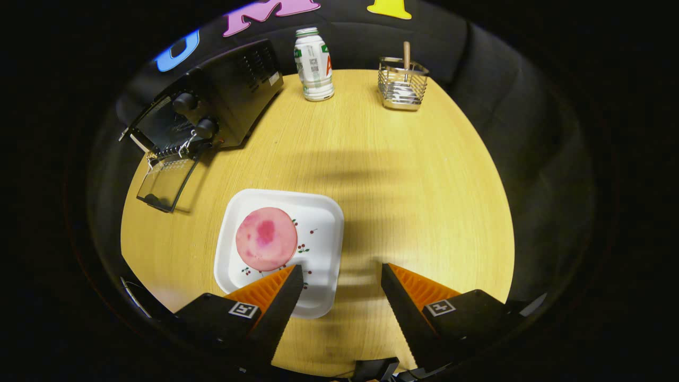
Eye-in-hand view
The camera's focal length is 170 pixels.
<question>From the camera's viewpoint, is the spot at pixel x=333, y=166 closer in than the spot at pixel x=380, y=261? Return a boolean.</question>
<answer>false</answer>
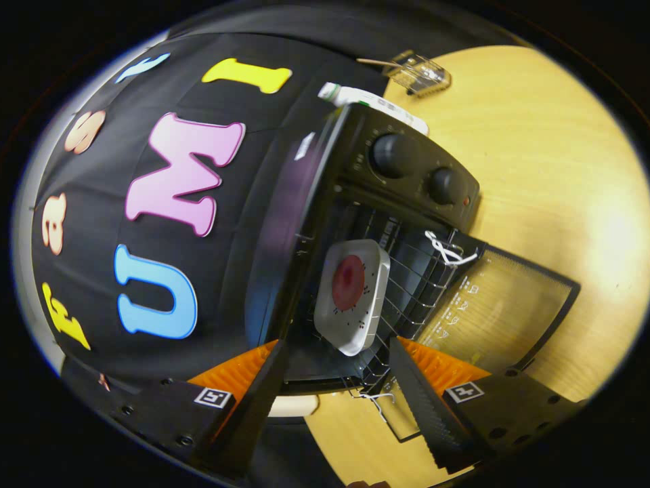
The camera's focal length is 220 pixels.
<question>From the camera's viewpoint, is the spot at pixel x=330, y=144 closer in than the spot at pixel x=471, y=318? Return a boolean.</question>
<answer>true</answer>
